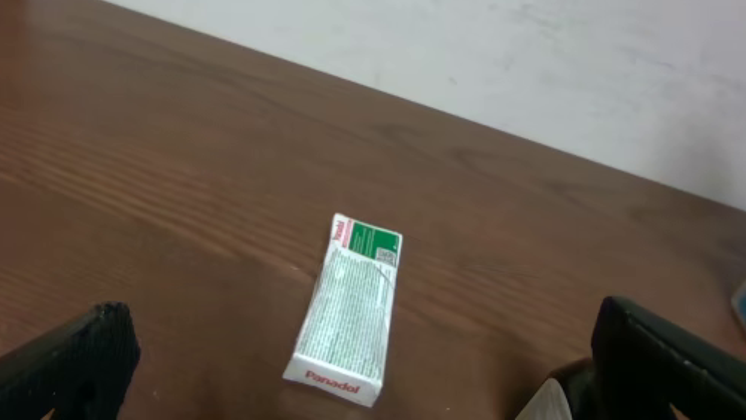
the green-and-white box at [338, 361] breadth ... 0.045 metres.
